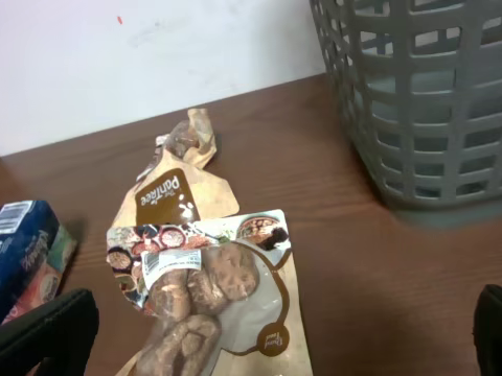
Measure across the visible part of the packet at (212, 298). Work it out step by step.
Real size ≈ 12.7 cm
Edge pixels: (135, 306), (298, 291)
Apparent size = √((298 - 135)² + (306 - 291)²) = 164 px
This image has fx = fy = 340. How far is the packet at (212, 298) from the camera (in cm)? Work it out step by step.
Depth = focal length · real size / apparent size = 340 · 12.7 / 164 = 26.3 cm
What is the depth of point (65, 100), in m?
0.621
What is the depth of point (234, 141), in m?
0.493
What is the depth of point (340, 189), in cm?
35.8
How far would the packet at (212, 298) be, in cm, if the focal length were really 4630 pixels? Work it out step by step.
Depth = focal length · real size / apparent size = 4630 · 12.7 / 164 = 358.5 cm
